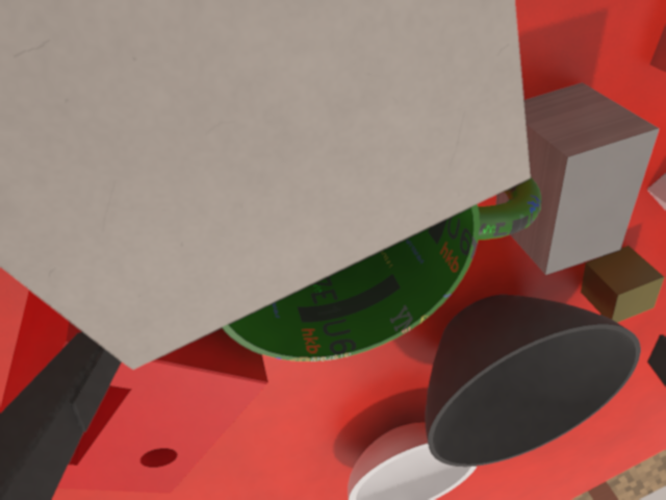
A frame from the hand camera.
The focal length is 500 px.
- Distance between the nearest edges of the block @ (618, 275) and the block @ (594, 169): 6.3 cm
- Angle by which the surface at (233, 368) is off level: 90 degrees
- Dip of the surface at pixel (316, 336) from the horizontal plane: 90 degrees
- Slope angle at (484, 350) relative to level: 68 degrees
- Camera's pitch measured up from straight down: 43 degrees
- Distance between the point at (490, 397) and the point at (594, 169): 17.8 cm
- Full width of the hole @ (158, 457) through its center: 1.1 cm
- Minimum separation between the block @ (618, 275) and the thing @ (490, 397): 1.5 cm
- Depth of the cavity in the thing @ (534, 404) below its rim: 4.7 cm
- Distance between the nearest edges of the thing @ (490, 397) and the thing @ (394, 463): 1.9 cm
